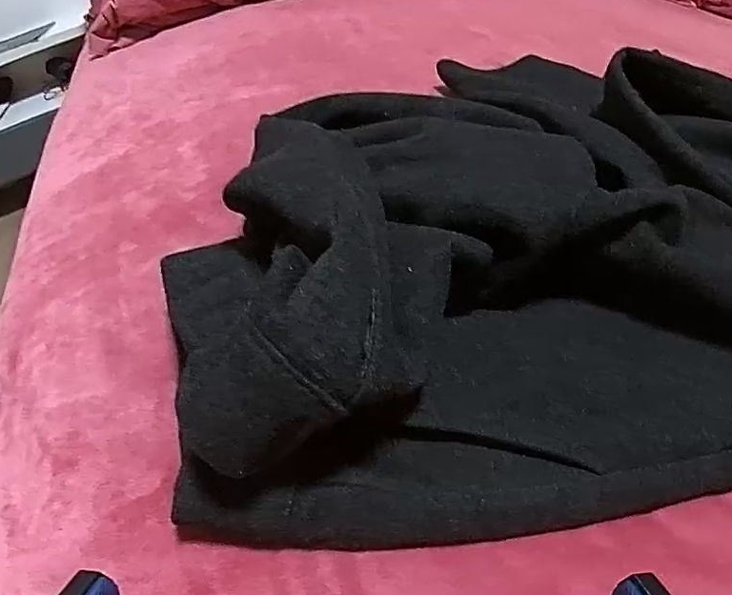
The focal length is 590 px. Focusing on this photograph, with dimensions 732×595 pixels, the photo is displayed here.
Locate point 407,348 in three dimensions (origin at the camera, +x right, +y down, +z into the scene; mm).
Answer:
(17, 21, 238)

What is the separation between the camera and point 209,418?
19.4cm

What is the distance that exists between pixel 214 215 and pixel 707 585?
37.0cm

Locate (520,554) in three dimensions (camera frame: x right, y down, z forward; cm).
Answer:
(6.2, 9.9, 20.9)

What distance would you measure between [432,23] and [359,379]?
0.728m

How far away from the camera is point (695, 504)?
0.715 ft

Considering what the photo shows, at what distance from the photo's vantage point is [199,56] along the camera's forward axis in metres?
0.729

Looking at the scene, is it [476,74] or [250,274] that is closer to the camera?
[250,274]

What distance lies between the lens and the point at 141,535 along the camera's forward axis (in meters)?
0.224

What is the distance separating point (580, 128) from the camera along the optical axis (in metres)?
0.352

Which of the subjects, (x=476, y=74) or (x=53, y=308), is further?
(x=476, y=74)

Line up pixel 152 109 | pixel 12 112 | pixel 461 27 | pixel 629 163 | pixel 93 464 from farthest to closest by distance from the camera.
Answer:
pixel 12 112 > pixel 461 27 > pixel 152 109 > pixel 629 163 > pixel 93 464

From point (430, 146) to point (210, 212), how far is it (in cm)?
17.3

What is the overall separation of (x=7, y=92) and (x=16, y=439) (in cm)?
163.8

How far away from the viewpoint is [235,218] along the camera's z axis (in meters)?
0.399

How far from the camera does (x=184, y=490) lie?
0.212 m

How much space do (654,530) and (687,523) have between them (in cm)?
1.8

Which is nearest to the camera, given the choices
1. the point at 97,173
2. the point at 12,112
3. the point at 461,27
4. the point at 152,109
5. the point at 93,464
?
the point at 93,464

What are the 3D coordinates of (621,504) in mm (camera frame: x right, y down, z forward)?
(108, 83, 216)

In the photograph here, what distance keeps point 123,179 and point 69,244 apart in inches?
3.41

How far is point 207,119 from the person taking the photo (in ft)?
1.784

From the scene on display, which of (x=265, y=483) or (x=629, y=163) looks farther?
(x=629, y=163)

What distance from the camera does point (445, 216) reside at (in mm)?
280
